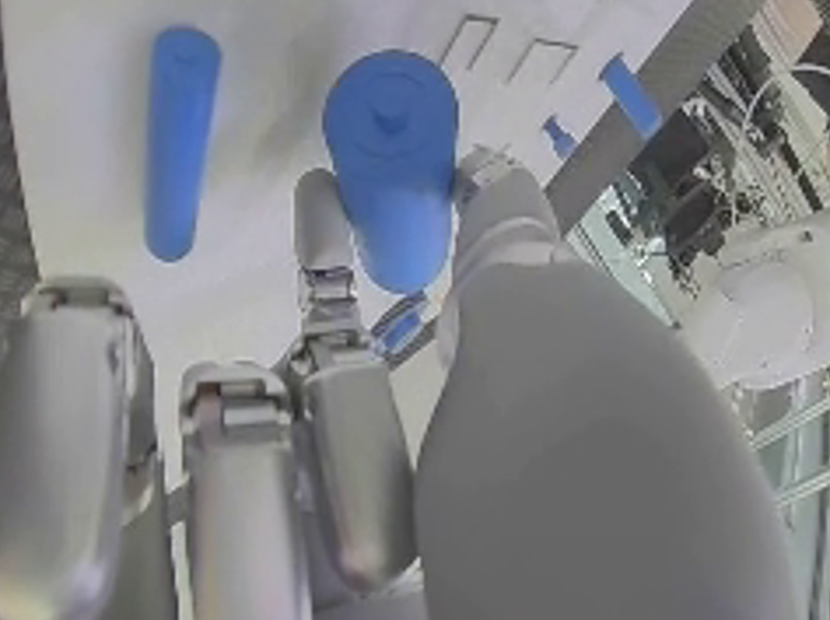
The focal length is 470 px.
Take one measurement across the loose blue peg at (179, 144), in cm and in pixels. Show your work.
Actual size ~ 4.9 cm
Opposite edges: (175, 261), (185, 27)
Size in pixels = sqrt((185 - 175)**2 + (261 - 27)**2) = 234 px
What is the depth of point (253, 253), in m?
0.169
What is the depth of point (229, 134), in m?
0.117
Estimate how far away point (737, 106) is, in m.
0.698
